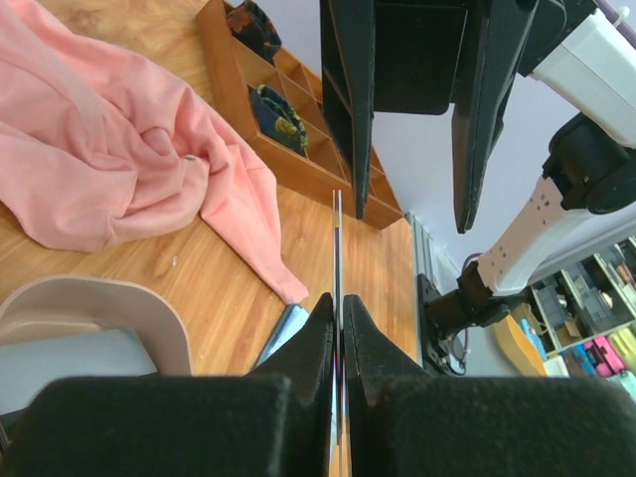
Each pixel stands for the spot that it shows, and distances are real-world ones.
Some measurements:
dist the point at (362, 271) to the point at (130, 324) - 377 millimetres.
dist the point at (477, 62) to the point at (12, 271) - 265 millimetres.
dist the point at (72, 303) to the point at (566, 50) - 362 millimetres.
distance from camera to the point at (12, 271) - 253 millimetres.
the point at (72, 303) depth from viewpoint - 247 millimetres.
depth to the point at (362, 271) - 607 millimetres.
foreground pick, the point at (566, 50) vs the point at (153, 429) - The point at (153, 429).
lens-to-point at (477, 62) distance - 146 millimetres.
